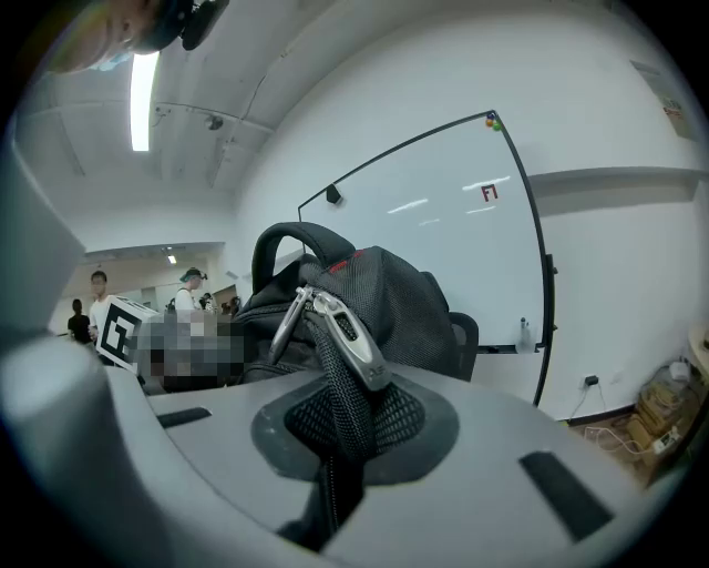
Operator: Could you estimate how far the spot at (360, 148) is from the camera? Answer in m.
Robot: about 0.79 metres
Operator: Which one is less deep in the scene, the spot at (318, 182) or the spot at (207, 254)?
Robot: the spot at (318, 182)
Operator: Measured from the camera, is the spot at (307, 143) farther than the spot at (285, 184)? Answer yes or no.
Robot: no
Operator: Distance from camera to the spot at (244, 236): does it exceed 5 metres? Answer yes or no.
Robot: no
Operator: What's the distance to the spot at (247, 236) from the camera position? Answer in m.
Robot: about 2.09 metres
